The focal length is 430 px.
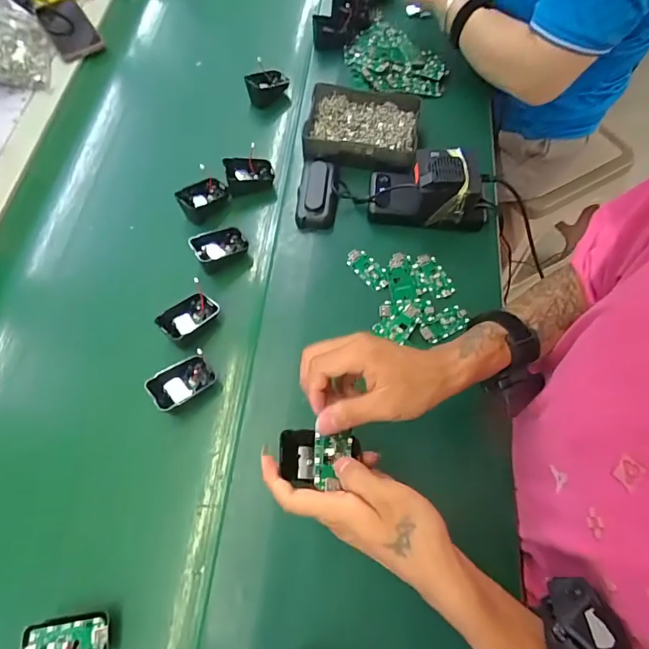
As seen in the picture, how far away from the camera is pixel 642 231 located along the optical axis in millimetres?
329

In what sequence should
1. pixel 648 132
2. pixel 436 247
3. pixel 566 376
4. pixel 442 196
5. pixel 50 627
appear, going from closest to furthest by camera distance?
pixel 566 376
pixel 50 627
pixel 442 196
pixel 436 247
pixel 648 132

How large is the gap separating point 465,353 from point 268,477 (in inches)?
7.65

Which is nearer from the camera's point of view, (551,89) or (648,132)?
(551,89)

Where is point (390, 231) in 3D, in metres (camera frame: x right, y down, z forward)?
(0.090, -0.127, 0.592)

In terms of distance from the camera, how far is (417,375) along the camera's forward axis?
352mm

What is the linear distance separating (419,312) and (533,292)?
0.135 m

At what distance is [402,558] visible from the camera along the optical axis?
296 mm

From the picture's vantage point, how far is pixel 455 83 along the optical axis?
706 millimetres

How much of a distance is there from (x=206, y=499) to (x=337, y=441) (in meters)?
0.190

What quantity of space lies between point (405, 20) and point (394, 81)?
18.2 cm

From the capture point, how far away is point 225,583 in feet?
1.371

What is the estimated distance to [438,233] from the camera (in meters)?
0.591

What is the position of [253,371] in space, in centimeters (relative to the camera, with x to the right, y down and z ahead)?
(-8.1, 5.4, 49.8)

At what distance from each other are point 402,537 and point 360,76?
0.683 m

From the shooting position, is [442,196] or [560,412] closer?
[560,412]

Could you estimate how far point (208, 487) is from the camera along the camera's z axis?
0.466m

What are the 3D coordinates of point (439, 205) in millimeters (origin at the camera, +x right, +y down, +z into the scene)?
(145, -150, 547)

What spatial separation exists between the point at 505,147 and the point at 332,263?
0.461 metres

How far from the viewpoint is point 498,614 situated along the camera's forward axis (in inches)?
11.38

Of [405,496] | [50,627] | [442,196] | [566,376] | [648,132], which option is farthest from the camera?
[648,132]

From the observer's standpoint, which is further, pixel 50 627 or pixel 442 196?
pixel 442 196

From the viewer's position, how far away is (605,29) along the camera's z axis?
0.558 meters
